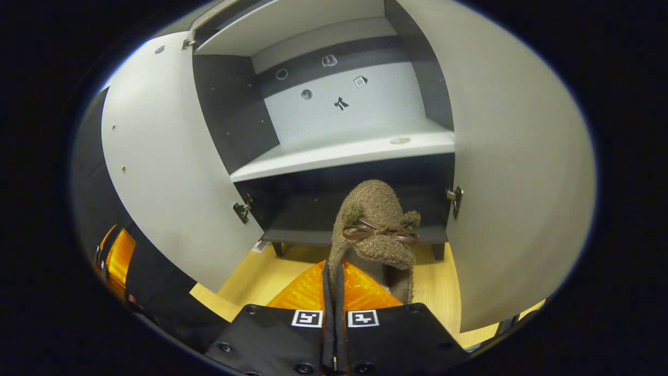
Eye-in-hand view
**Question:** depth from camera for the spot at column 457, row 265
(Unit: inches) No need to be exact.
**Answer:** 8 inches.

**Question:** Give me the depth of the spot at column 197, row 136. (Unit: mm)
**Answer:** 278 millimetres.

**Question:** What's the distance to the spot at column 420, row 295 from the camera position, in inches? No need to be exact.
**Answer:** 11 inches.

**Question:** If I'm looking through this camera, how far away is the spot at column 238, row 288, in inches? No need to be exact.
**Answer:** 15 inches.

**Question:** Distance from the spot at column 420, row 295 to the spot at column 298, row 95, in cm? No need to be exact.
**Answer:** 69 centimetres.

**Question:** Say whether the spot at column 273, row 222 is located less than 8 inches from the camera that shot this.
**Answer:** No.

